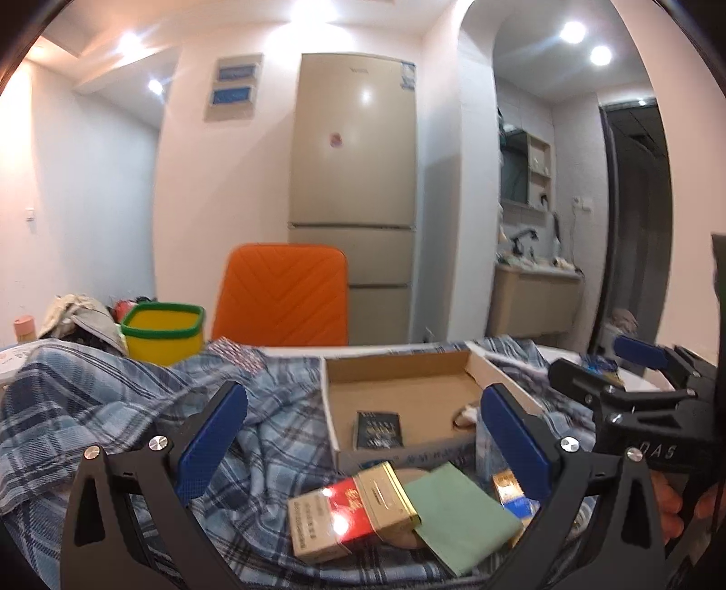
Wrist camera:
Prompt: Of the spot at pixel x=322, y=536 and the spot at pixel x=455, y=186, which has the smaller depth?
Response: I'd say the spot at pixel x=322, y=536.

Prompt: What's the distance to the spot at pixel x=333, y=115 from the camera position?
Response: It's about 0.934 metres away.

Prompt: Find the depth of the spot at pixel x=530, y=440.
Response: I'd say 0.065 metres.

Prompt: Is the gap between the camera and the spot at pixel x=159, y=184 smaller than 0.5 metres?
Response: no

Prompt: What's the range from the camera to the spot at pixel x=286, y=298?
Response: The depth is 0.678 metres.

